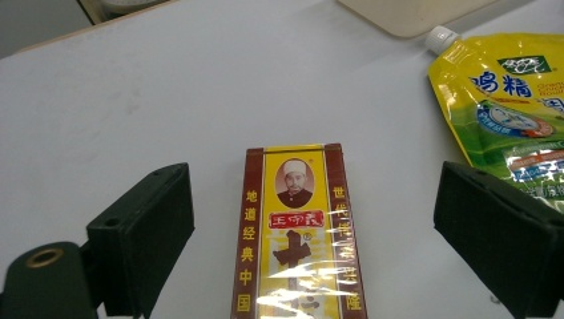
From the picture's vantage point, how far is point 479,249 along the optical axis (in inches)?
3.09

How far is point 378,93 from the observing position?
234mm

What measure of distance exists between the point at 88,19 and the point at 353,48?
1.281 m

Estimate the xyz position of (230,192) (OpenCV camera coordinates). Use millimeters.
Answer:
(-34, 21, 190)

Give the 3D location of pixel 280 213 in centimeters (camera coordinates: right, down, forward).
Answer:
(-0.1, 2.8, 15.1)

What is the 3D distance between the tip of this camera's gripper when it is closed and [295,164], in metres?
0.056

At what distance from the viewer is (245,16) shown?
1.092 feet

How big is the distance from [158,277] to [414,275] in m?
0.128

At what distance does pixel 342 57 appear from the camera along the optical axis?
267 millimetres

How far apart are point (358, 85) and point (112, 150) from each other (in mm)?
204

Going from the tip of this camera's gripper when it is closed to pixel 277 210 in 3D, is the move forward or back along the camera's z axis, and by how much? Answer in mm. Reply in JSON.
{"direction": "forward", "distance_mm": 38}

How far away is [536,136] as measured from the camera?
160mm

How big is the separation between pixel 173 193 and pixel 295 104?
167 mm

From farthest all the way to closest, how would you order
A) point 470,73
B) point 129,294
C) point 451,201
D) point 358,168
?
point 470,73 > point 358,168 > point 451,201 > point 129,294

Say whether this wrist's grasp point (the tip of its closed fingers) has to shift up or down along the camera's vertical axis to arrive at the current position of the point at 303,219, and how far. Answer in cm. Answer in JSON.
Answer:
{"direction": "down", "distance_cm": 2.3}

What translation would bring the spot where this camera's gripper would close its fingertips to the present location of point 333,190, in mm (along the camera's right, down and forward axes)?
(18, 9, 43)

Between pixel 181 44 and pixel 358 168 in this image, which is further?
pixel 181 44

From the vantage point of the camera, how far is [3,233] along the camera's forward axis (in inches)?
7.32

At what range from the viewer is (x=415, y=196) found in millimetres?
175

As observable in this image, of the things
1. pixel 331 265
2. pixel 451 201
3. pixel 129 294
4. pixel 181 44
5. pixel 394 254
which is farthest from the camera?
pixel 181 44

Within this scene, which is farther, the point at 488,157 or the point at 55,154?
the point at 55,154

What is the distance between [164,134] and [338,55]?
0.171 metres

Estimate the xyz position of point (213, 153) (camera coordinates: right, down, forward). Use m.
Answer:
(-0.050, -0.005, 0.211)

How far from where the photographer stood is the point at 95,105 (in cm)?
25.8

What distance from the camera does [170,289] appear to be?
0.155 meters

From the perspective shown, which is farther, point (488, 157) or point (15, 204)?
point (15, 204)
